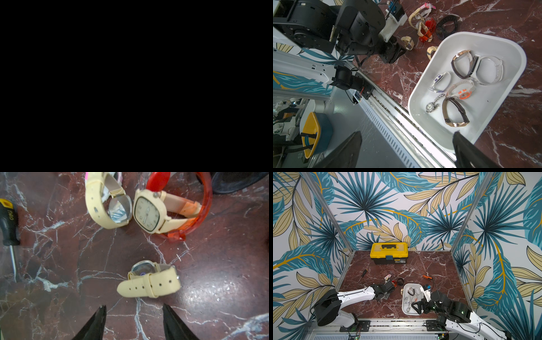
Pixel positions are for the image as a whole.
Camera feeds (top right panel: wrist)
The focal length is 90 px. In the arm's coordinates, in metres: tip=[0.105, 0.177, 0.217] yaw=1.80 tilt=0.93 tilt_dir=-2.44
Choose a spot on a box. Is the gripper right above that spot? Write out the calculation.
Box: pixel (508, 65)
Going straight down, the gripper lands at: (444, 124)
Offset right in the picture ≈ 0.150 m
Offset up in the picture ≈ 0.117 m
Picture right, in the arm's axes = (cos(yaw), sin(yaw)) = (cos(1.80), sin(1.80)) = (-0.227, 0.974)
Picture up, in the arm's axes = (-sin(yaw), cos(yaw)) = (-0.974, -0.227)
Move = offset right × picture right + offset up × picture up = 0.150 × (-0.227, 0.974) + 0.117 × (-0.974, -0.227) = (-0.148, 0.120) m
Goal = tip + move = (0.105, 0.177) + (-0.148, 0.120) = (-0.043, 0.297) m
Distance to move = √((-0.148)² + 0.120²) = 0.191 m
Lined up (within 0.02 m)? 0.191 ≥ 0.02, so no
